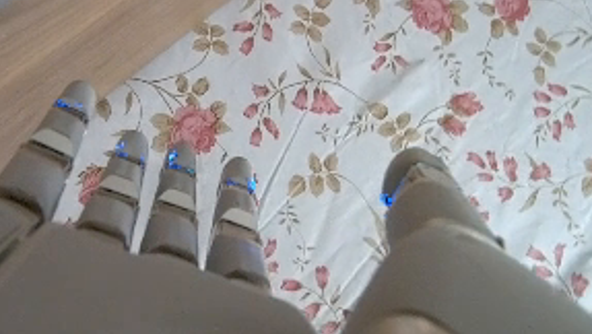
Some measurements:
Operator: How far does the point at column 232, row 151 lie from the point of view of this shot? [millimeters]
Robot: 520
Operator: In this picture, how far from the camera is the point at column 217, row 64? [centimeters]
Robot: 52.6
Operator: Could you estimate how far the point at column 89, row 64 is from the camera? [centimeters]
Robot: 37.0
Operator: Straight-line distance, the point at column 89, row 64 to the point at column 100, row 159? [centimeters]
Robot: 13.3
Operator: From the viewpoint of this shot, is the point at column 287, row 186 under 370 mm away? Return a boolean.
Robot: false
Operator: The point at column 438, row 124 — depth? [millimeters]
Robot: 596
